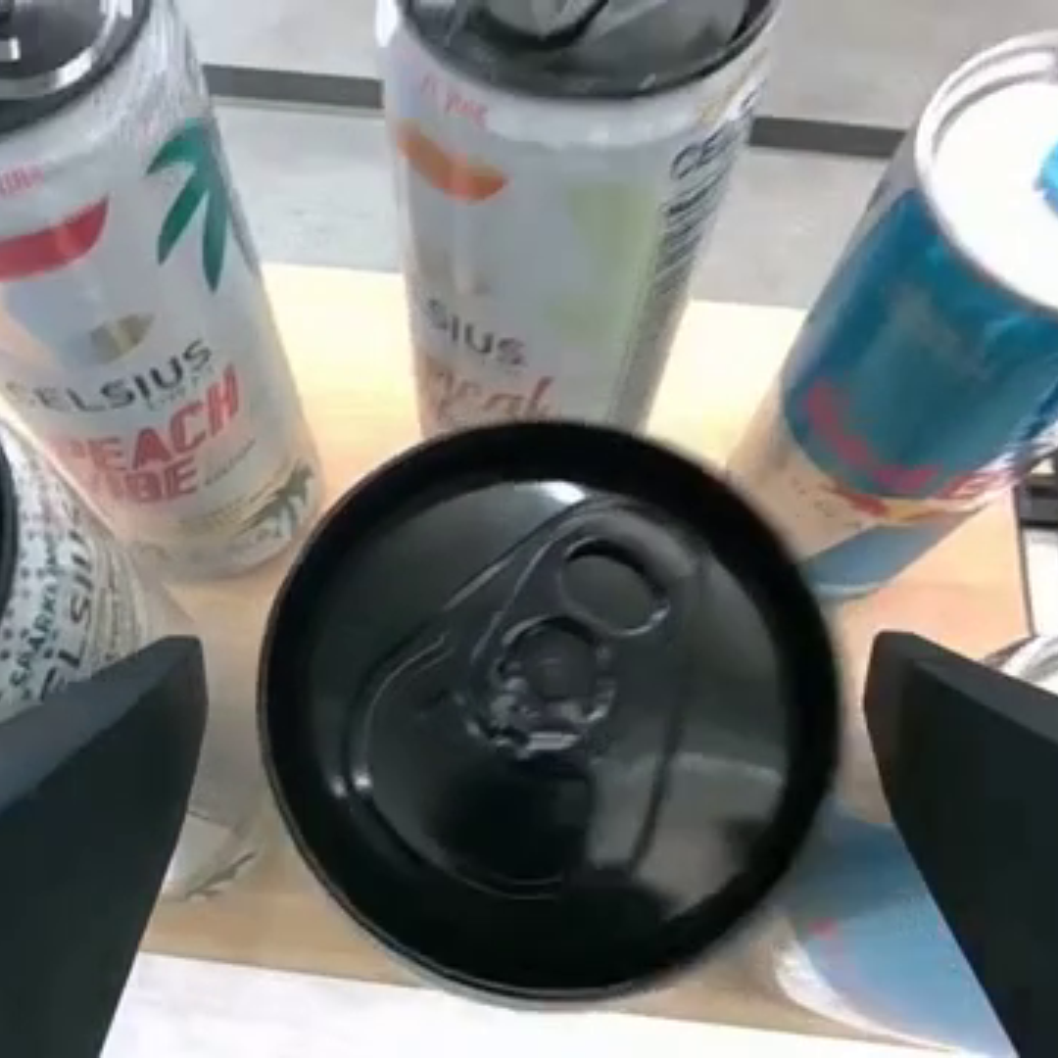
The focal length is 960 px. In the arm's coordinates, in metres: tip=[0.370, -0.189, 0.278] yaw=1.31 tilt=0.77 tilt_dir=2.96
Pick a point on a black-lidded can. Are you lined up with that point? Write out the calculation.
Black-lidded can: pixel (548, 683)
Going straight down, the gripper lands at: (555, 691)
Error right in the image ≈ -0.001 m
Error up in the image ≈ -0.003 m
Image right, in the arm's axes = (cos(yaw), sin(yaw)) = (cos(1.31), sin(1.31)) = (0.258, 0.966)
Image up, in the arm's axes = (-sin(yaw), cos(yaw)) = (-0.966, 0.258)
Move = error right × image right + error up × image up = -0.001 × (0.258, 0.966) + (-0.003) × (-0.966, 0.258) = (0.003, -0.002) m
Goal = tip + move = (0.370, -0.189) + (0.003, -0.002) = (0.373, -0.191) m
Distance to move = √(0.003² + (-0.002)²) = 0.004 m
Lined up (within 0.02 m)? 0.004 < 0.02, so yes
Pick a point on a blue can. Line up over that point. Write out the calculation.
Blue can: pixel (1038, 265)
Going straight down, the gripper lands at: (555, 691)
Error right in the image ≈ 0.070 m
Error up in the image ≈ 0.061 m
Image right, in the arm's axes = (cos(yaw), sin(yaw)) = (cos(1.31), sin(1.31)) = (0.258, 0.966)
Image up, in the arm's axes = (-sin(yaw), cos(yaw)) = (-0.966, 0.258)
Move = error right × image right + error up × image up = 0.070 × (0.258, 0.966) + 0.061 × (-0.966, 0.258) = (-0.041, 0.083) m
Goal = tip + move = (0.370, -0.189) + (-0.041, 0.083) = (0.329, -0.106) m
Distance to move = √((-0.041)² + 0.083²) = 0.093 m
Lined up already (within 0.02 m)? 0.093 ≥ 0.02, so no
